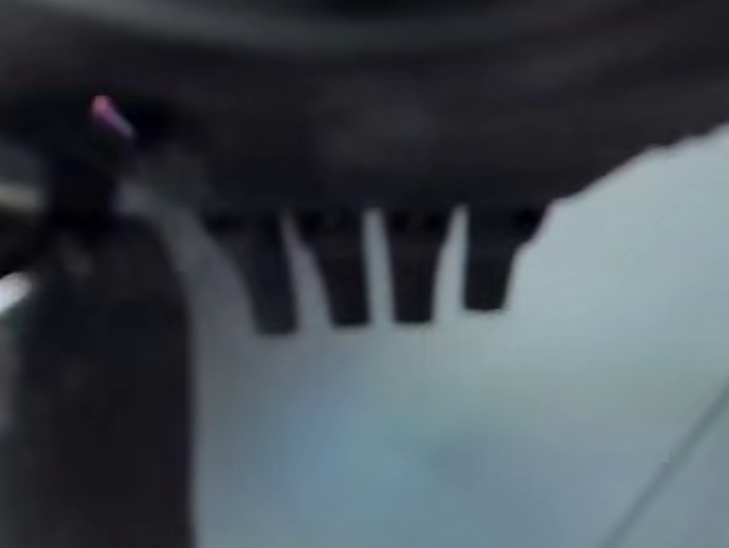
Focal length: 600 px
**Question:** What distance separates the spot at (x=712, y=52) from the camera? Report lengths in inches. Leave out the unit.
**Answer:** 2.0

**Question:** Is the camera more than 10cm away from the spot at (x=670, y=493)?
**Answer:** yes

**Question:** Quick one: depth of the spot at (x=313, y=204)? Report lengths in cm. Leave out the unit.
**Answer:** 7.6

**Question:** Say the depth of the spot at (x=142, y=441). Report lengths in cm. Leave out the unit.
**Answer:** 8.8

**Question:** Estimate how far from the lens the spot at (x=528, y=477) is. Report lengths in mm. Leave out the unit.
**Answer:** 282

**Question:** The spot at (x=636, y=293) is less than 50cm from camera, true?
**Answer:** yes

